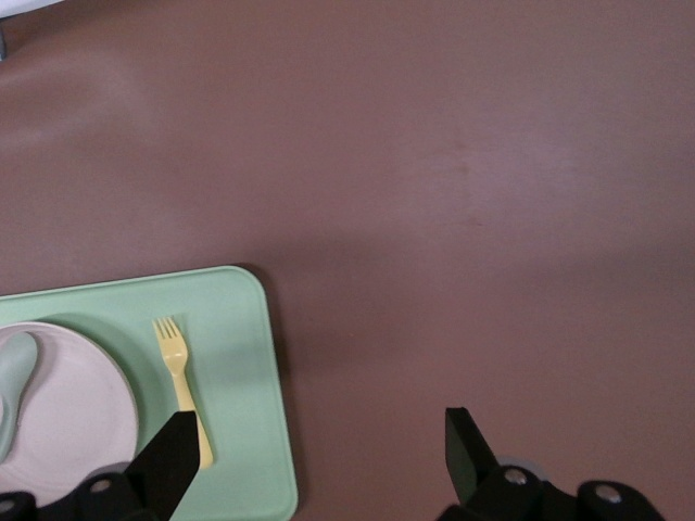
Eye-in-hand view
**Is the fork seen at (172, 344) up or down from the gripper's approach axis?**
down

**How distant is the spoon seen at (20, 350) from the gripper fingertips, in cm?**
37.9

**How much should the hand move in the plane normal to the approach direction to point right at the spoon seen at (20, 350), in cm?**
left 29.9 / down 5.0

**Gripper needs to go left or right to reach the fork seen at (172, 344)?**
left

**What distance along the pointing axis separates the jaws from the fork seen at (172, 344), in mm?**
243

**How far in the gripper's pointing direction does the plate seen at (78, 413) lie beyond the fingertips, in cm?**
24.8

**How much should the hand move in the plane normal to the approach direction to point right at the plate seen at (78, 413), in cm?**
left 26.2 / down 12.2

